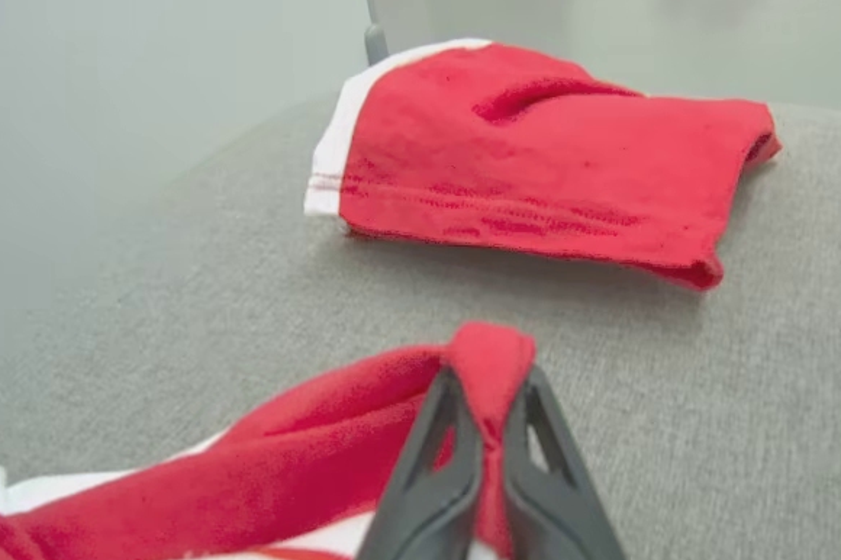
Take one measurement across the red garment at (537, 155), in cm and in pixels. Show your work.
Physical size ~ 15.2 cm
Edges: (331, 122), (736, 188)
Apparent size = sqrt((736 - 331)**2 + (188 - 122)**2) = 410 px
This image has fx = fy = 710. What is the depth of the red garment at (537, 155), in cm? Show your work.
Depth = focal length * physical size / apparent size = 710 * 15.2 / 410 = 26.3 cm
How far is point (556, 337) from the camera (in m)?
0.240
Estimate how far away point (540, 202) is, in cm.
24.2
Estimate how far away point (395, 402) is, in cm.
12.2
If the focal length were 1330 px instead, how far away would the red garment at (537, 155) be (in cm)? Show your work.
Depth = focal length * physical size / apparent size = 1330 * 15.2 / 410 = 49.3 cm
